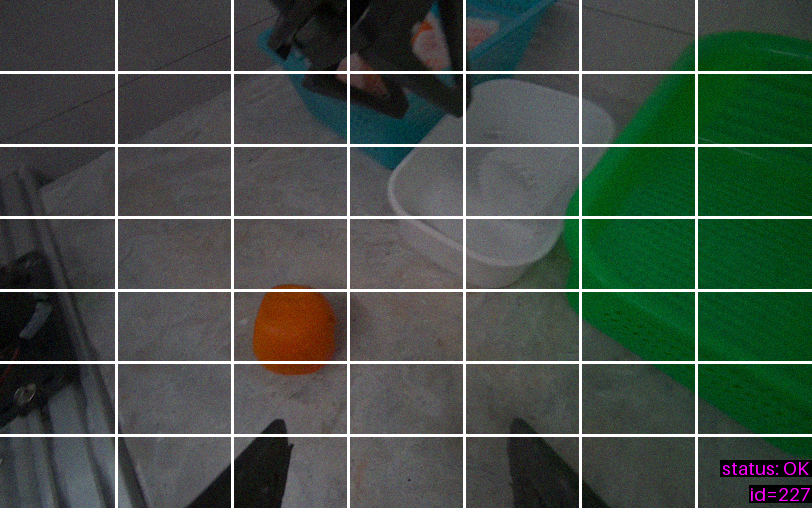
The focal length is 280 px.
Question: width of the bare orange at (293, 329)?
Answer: 2.5 inches, roughly.

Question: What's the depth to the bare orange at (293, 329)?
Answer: The bare orange at (293, 329) sits about 8.7 inches away.

